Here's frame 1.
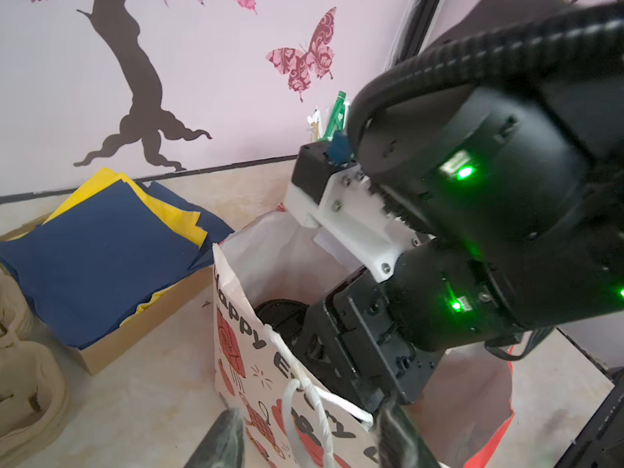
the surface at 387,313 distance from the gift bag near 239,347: 11.6 cm
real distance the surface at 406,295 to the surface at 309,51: 68.0 cm
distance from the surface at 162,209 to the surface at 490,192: 52.0 cm
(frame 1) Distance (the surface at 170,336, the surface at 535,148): 46.0 cm
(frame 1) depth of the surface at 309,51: 72.4 cm
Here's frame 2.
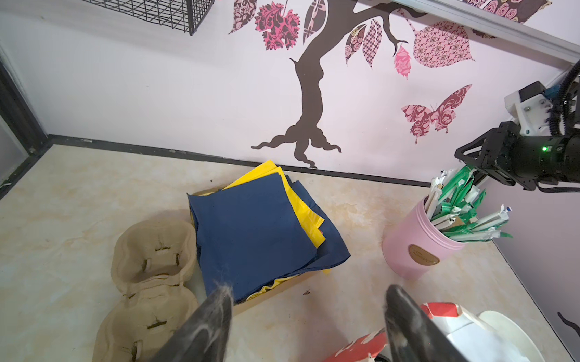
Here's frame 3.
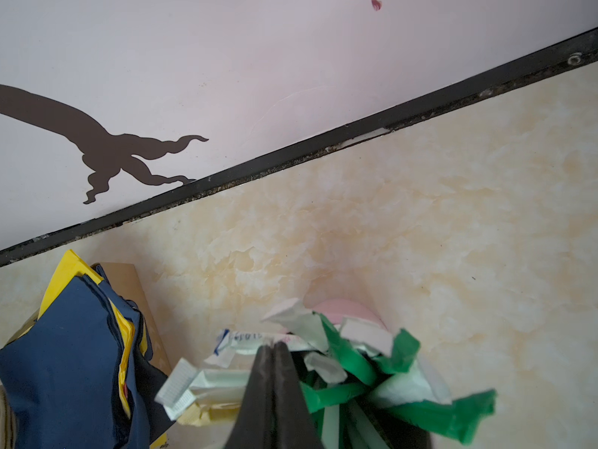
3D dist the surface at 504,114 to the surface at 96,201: 57.7 cm
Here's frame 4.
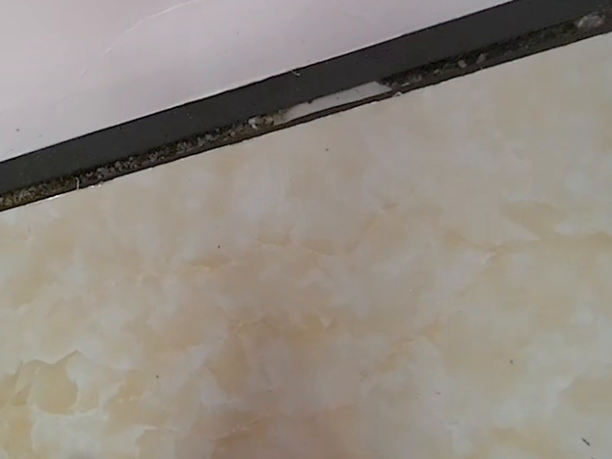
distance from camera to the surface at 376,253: 34.4 cm
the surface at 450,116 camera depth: 35.9 cm
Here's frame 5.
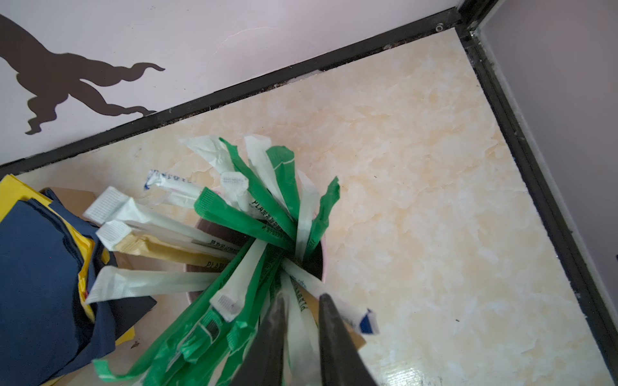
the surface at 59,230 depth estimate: 28.9 cm
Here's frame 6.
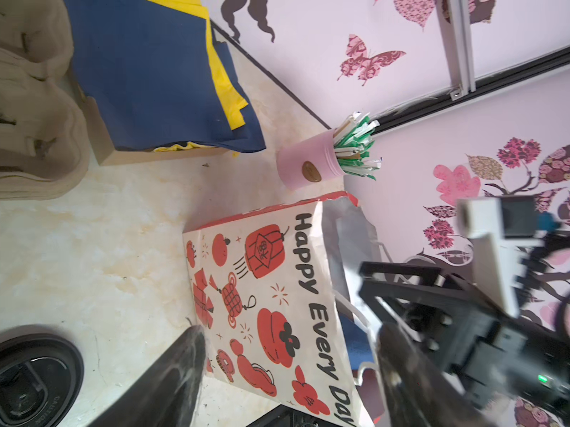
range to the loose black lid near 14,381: 21.8 cm
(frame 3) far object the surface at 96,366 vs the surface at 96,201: the surface at 96,201
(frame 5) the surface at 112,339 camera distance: 22.9 cm
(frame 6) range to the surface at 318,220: 21.1 cm
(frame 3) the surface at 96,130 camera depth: 27.1 cm
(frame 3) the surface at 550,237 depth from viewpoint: 26.7 cm
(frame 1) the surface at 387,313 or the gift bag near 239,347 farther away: the gift bag near 239,347
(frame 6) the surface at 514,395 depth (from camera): 18.4 cm
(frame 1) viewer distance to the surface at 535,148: 9.5 cm
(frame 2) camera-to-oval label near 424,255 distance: 43.1 cm
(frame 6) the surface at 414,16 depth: 53.3 cm
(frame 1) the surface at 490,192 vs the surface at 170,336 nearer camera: the surface at 490,192
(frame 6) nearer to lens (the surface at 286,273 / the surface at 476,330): the surface at 476,330
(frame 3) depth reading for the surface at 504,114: 29.4 cm
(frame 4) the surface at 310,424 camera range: 32.7 cm
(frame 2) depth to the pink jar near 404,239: 45.9 cm
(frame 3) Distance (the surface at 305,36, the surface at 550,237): 29.5 cm
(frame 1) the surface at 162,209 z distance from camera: 52.8 cm
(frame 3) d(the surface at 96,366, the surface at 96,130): 27.5 cm
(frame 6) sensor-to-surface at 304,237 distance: 21.3 cm
